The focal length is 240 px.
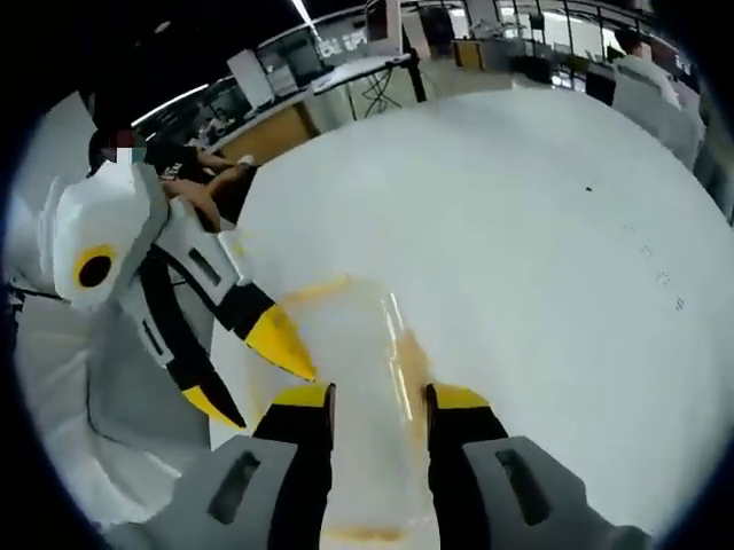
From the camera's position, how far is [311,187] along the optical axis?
1.345 ft

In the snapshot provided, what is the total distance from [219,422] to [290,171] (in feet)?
1.646

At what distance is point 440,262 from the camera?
0.802 feet

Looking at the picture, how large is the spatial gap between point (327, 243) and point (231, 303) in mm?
211

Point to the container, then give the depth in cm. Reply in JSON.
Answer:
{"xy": [356, 378], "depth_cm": 20.4}

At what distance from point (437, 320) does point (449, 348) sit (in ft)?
0.096

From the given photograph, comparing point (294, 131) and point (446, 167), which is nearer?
point (446, 167)

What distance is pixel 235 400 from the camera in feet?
0.731

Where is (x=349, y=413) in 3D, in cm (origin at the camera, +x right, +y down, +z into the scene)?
(-2.3, 11.7, 18.8)

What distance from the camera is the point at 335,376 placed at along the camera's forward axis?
8.30 inches

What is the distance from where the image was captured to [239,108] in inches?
129.19

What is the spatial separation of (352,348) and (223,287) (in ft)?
0.468

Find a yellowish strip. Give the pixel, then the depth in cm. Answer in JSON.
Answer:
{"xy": [411, 372], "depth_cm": 19.4}

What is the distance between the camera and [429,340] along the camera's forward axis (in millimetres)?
205

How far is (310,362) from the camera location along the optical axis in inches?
4.88

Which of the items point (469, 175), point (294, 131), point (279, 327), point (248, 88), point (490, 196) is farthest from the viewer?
point (248, 88)

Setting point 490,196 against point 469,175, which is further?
point 469,175

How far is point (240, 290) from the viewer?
0.356 feet

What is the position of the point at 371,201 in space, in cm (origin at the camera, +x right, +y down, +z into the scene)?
(-0.7, -11.0, 33.2)
